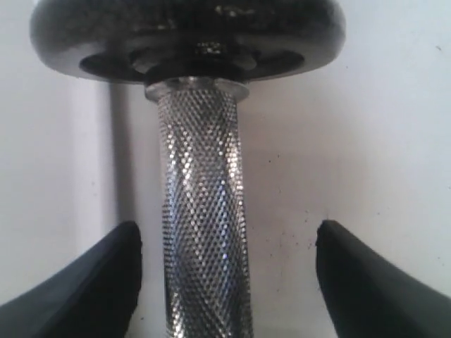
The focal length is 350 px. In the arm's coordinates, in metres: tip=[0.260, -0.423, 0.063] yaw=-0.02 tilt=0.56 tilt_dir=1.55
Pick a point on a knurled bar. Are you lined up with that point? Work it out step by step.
Knurled bar: at (201, 212)
Spot straight below the gripper: (229, 245)
Gap right in the image: about -0.009 m
Gap up in the image: about 0.011 m
Image right, in the arm's axes = (cos(yaw), sin(yaw)) = (cos(-0.02), sin(-0.02)) = (1.000, -0.020)
Image up, in the arm's axes = (-sin(yaw), cos(yaw)) = (0.020, 1.000)
Move = gap right * image right + gap up * image up = -0.009 * (1.000, -0.020) + 0.011 * (0.020, 1.000) = (-0.009, 0.011) m
New position = tip + move = (0.260, -0.423) + (-0.009, 0.011) = (0.251, -0.412) m
Distance to move = sqrt((-0.009)^2 + 0.011^2) = 0.014 m
Lined up (within 0.02 m)? 0.014 < 0.02, so yes
